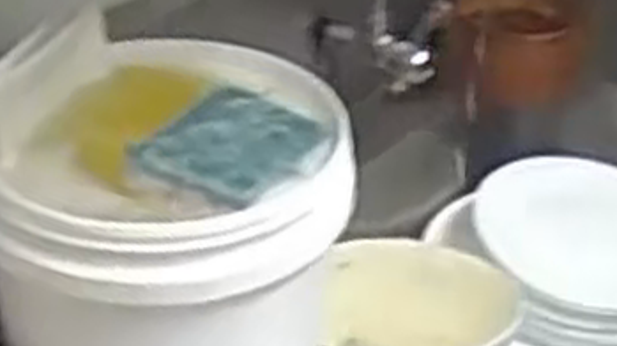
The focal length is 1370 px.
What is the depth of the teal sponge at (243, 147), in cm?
78.4
